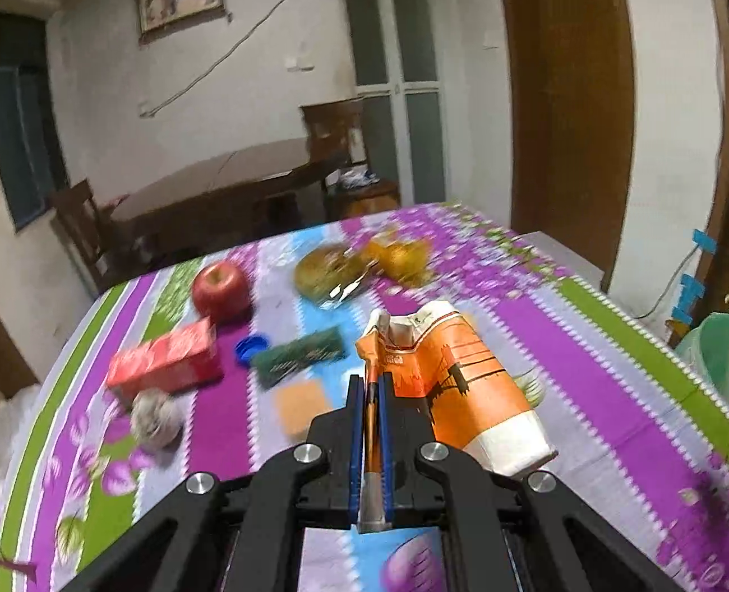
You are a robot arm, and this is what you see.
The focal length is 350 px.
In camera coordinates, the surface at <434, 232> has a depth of 2 ft.
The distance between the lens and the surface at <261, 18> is 5 ft.
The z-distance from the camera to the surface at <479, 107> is 7 ft.
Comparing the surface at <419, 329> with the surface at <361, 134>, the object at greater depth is the surface at <361, 134>.
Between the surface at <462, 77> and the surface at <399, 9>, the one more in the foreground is the surface at <399, 9>.
